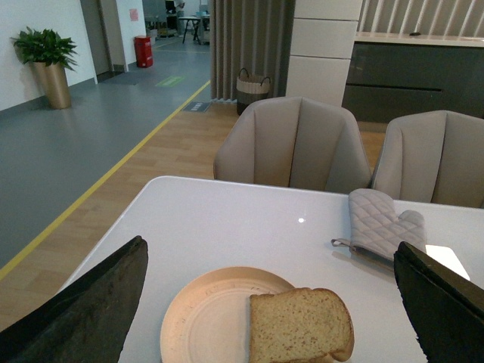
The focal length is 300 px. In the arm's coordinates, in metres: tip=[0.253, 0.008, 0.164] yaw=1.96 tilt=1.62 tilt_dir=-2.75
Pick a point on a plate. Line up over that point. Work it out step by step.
Plate: at (203, 321)
Going straight down, the gripper lands: below the picture
Offset right in the picture ≈ -0.058 m
Offset up in the picture ≈ 0.231 m
Picture right, in the arm's axes = (cos(yaw), sin(yaw)) = (cos(1.96), sin(1.96)) = (-0.379, 0.925)
Picture up, in the arm's axes = (-sin(yaw), cos(yaw)) = (-0.925, -0.379)
Move = offset right × picture right + offset up × picture up = -0.058 × (-0.379, 0.925) + 0.231 × (-0.925, -0.379) = (-0.192, -0.141) m
New position = tip + move = (0.253, 0.008) + (-0.192, -0.141) = (0.061, -0.133) m
Length of the move = √((-0.192)² + (-0.141)²) = 0.238 m
Lined up to begin with (within 0.02 m)? 0.238 ≥ 0.02, so no
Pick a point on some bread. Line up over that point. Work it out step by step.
Bread: at (301, 325)
Going straight down, the gripper lands: below the picture
Offset right in the picture ≈ 0.080 m
Offset up in the picture ≈ 0.194 m
Picture right, in the arm's axes = (cos(yaw), sin(yaw)) = (cos(1.96), sin(1.96)) = (-0.379, 0.925)
Picture up, in the arm's axes = (-sin(yaw), cos(yaw)) = (-0.925, -0.379)
Move = offset right × picture right + offset up × picture up = 0.080 × (-0.379, 0.925) + 0.194 × (-0.925, -0.379) = (-0.210, 0.000) m
New position = tip + move = (0.253, 0.008) + (-0.210, 0.000) = (0.043, 0.008) m
Length of the move = √((-0.210)² + 0.000²) = 0.210 m
Lined up to begin with (within 0.02 m)? 0.210 ≥ 0.02, so no
